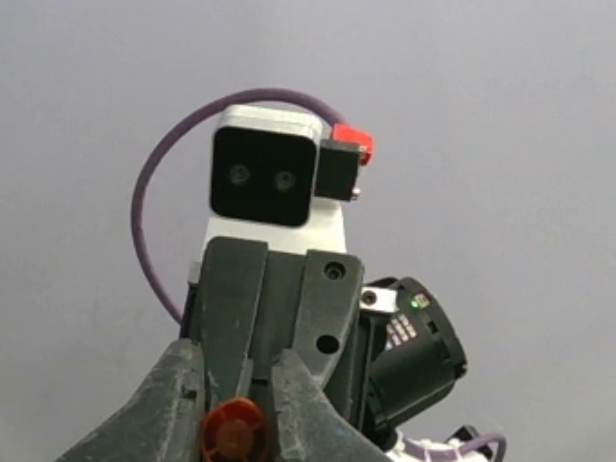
Estimate the camera's range to pixel <163, 450>. ~9.2 centimetres
Please verify whether the lens is less than 150 centimetres from pixel <262, 67>. yep
Which is farther from the spot the photo was taken from, pixel <181, 231> or pixel <266, 298>? pixel <181, 231>
I'm checking: pixel <233, 69> further than 40 centimetres from the camera? yep
Let me know the depth of pixel <84, 69>. ~77.9 centimetres
200 centimetres — is pixel <51, 311> closer than that to the camera? yep
